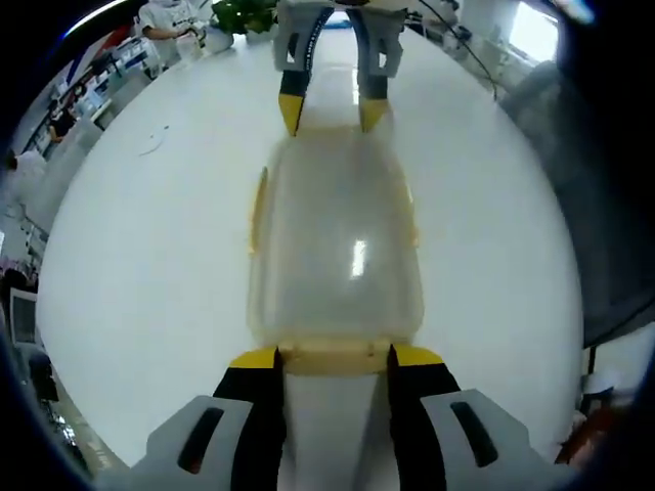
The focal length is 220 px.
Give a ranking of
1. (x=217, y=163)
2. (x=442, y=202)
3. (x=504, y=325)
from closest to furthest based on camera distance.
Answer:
(x=504, y=325) < (x=442, y=202) < (x=217, y=163)

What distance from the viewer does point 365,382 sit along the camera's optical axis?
4.50 inches

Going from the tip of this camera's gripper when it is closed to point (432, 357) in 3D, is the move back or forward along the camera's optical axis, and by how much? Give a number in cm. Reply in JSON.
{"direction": "back", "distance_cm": 4.0}

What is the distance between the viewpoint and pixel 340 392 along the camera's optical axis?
11.3 cm

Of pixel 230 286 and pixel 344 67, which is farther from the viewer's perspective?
pixel 344 67

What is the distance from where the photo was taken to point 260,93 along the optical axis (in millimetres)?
249

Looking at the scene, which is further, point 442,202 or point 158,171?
point 158,171

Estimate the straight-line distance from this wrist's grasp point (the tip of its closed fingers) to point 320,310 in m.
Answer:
0.014

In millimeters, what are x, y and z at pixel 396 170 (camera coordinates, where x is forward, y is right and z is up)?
(178, 55, 66)

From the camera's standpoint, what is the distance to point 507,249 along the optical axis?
0.481ft

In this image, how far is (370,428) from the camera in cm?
10.1

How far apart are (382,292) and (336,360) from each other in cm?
5.4

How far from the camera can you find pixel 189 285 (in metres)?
0.141

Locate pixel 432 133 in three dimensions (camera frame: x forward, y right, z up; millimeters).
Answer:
(202, 110, 126)

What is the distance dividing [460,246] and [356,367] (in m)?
0.117

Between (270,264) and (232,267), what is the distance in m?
0.030

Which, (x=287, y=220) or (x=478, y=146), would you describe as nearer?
(x=287, y=220)

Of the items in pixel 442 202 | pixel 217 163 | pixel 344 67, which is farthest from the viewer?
pixel 344 67

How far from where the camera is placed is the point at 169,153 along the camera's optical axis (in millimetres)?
209

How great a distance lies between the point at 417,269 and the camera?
0.143 m

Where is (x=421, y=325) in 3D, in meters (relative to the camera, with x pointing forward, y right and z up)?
(0.128, 0.057, -0.053)

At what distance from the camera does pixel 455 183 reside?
17.3 centimetres

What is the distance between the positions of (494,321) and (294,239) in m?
0.165

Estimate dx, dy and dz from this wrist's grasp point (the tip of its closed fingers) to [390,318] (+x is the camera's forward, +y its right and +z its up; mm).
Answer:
(6, 39, 4)

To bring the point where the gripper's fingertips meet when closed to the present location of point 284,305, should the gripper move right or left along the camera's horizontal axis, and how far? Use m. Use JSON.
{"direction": "left", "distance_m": 0.030}

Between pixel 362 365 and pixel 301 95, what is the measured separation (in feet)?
0.670

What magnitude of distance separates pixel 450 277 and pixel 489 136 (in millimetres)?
222
